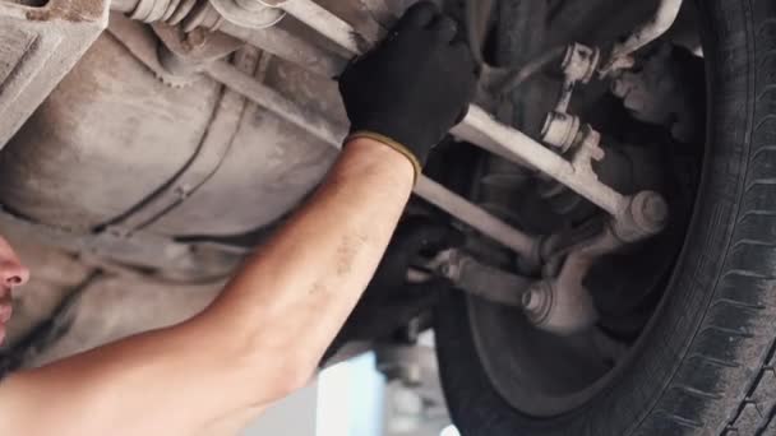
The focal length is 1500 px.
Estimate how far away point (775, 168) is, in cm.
134.3
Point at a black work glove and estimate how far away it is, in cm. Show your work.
Location: (395, 286)
Opposite edges: (324, 360), (443, 225)
Size in pixels = √((443 - 324)² + (360 - 225)²) = 180 px
True size ≈ 21.4 cm
Depth = focal length · true size / size in pixels = 1500 · 21.4 / 180 = 178.3 cm
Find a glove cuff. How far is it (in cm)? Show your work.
Location: (392, 145)
Opposite edges: (356, 130), (421, 165)
Size in pixels = √((421 - 356)² + (165 - 130)²) = 74 px
True size ≈ 6.7 cm
Depth = focal length · true size / size in pixels = 1500 · 6.7 / 74 = 135.8 cm
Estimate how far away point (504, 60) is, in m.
1.603
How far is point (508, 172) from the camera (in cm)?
166.9
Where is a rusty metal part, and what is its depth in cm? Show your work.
Location: (337, 137)
Opposite edges: (212, 65), (536, 251)
Size in pixels = √((536 - 212)² + (251 - 65)²) = 374 px
True size ≈ 38.0 cm
Depth = focal length · true size / size in pixels = 1500 · 38.0 / 374 = 152.4 cm
